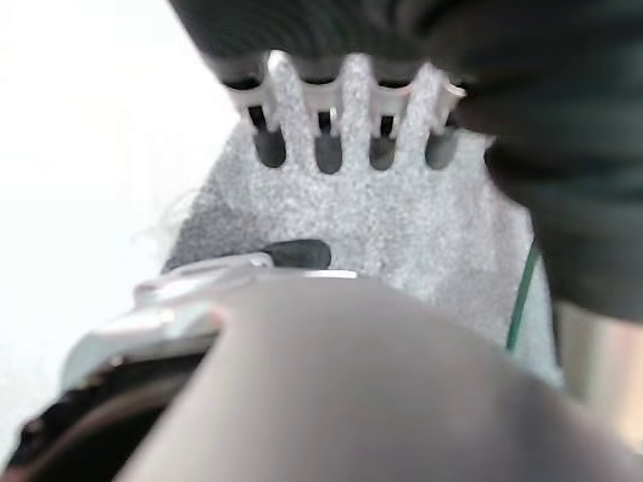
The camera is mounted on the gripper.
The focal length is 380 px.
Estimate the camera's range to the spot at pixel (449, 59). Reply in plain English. Looks like 6.0 cm.
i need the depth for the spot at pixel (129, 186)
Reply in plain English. Estimated at 66.9 cm.
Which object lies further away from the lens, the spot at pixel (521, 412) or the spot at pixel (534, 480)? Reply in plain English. The spot at pixel (521, 412) sits farther back.
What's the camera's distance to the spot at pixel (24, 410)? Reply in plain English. Roughly 64.3 cm.
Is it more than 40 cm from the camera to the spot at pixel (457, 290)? yes
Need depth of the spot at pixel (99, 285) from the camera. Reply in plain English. I'd estimate 65.7 cm.
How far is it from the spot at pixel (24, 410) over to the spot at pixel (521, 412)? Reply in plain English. It's about 78.6 cm.
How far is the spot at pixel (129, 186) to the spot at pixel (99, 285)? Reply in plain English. About 16.9 cm, straight-line.
